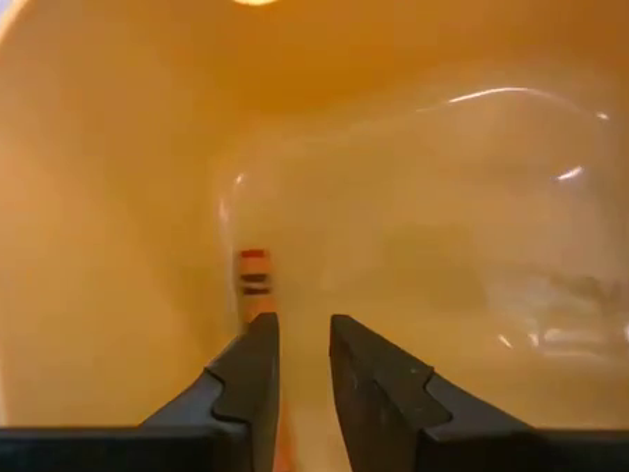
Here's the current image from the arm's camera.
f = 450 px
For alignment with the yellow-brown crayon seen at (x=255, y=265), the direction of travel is left.
